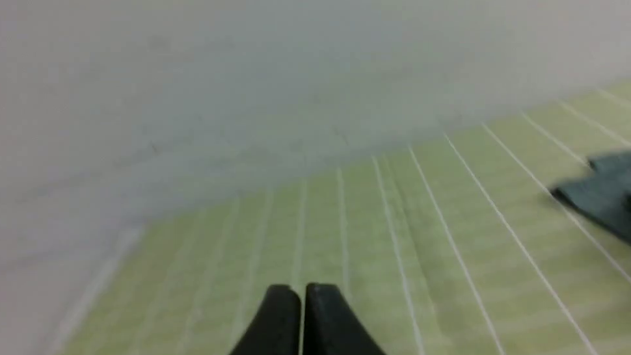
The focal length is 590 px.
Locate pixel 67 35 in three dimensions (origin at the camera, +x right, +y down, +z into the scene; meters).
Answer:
(-0.293, -0.168, 0.687)

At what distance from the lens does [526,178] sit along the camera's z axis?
59.9 centimetres

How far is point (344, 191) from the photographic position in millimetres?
713

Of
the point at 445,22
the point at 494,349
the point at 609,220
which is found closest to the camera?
the point at 494,349

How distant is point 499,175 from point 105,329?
42.7 cm

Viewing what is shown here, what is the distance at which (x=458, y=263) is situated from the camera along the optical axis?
19.28 inches

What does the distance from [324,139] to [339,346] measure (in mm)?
697

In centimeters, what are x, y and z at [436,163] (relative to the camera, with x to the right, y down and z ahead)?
(14.4, -1.7, 70.8)

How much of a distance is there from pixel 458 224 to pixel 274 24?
0.326 m

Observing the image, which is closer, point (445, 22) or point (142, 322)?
point (142, 322)

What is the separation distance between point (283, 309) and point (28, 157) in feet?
2.493

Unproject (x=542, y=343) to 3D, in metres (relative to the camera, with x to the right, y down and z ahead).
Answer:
(0.143, 0.105, 0.377)

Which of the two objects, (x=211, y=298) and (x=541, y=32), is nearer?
(x=211, y=298)

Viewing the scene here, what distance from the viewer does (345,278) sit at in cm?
52.1

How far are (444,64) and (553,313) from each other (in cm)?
41.2

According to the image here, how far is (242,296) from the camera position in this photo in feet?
1.791

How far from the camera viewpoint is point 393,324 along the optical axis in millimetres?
439

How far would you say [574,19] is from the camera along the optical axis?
72.5cm

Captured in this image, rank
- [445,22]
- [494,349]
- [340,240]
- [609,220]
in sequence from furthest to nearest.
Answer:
1. [445,22]
2. [340,240]
3. [609,220]
4. [494,349]

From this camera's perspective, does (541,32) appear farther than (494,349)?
Yes

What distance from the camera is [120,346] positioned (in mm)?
527

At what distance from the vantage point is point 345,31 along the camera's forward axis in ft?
2.329

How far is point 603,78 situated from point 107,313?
25.87 inches
